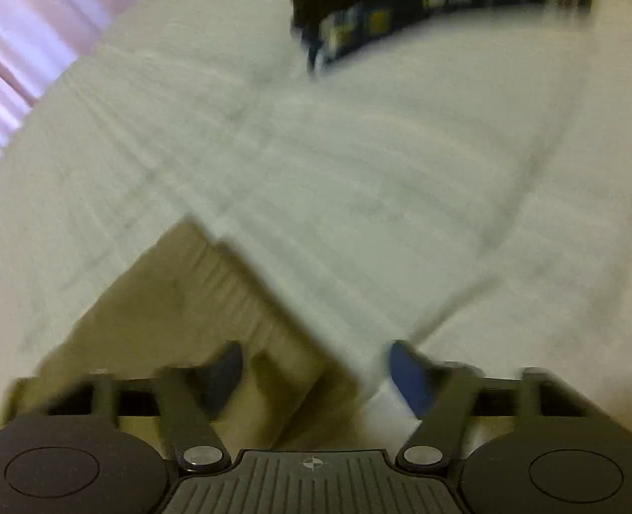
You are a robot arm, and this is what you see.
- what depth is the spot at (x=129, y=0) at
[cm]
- 124.6 centimetres
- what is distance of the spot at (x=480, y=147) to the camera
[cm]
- 19.7 centimetres
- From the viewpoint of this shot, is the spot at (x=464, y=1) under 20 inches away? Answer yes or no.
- yes
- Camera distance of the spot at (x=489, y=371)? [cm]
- 15.4 centimetres
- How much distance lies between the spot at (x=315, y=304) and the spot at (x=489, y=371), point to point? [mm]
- 107 millimetres
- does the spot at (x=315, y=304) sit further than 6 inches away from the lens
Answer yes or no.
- yes
